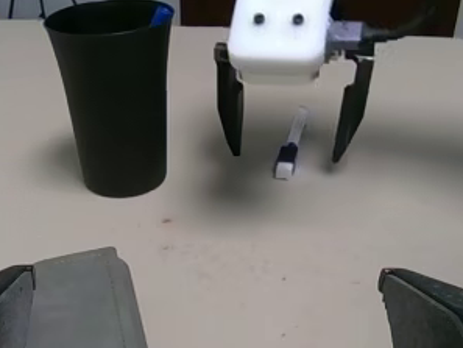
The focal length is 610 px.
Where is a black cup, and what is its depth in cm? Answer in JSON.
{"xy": [111, 44], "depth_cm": 34.6}
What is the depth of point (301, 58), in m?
0.301
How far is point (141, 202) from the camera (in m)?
0.409
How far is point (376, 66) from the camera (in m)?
0.584
